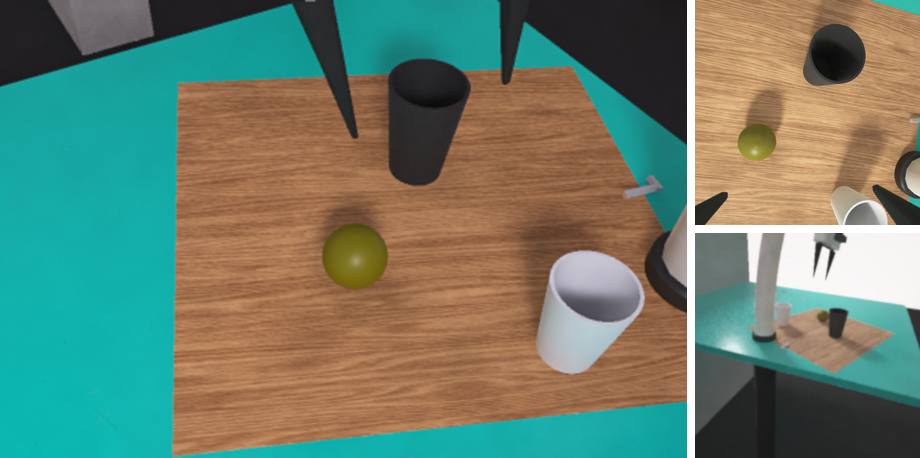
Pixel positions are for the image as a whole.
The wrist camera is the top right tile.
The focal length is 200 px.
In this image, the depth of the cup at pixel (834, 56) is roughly 0.320 meters.
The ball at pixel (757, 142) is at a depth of 0.274 meters.
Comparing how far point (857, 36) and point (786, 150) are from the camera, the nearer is point (857, 36).
